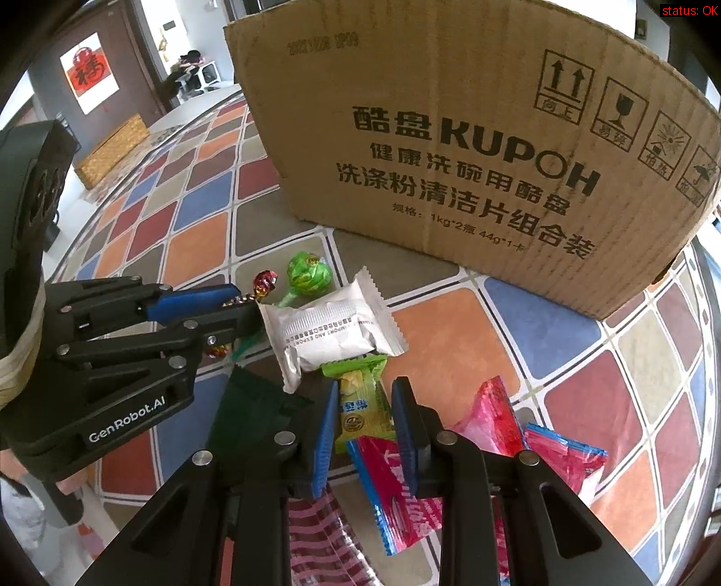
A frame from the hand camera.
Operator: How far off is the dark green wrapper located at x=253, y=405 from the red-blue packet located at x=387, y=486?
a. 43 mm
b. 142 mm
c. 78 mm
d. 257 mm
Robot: c
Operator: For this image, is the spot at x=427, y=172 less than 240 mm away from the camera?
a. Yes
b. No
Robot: a
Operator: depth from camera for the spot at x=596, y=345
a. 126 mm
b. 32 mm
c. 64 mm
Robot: a
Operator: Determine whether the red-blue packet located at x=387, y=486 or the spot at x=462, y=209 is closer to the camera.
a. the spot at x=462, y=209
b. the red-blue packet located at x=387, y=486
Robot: b
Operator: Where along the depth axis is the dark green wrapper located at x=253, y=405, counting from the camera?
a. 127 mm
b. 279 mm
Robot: a
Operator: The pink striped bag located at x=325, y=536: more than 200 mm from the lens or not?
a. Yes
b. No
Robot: b
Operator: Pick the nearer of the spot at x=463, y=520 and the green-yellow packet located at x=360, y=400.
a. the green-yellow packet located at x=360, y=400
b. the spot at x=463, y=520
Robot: b
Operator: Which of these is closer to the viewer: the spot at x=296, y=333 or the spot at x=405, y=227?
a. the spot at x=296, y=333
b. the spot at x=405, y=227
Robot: a
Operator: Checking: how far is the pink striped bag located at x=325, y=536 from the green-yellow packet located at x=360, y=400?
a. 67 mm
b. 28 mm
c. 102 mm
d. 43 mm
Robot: a
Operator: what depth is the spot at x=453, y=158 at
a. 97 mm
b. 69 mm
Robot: a
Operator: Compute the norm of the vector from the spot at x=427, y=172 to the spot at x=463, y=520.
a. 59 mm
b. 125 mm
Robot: b
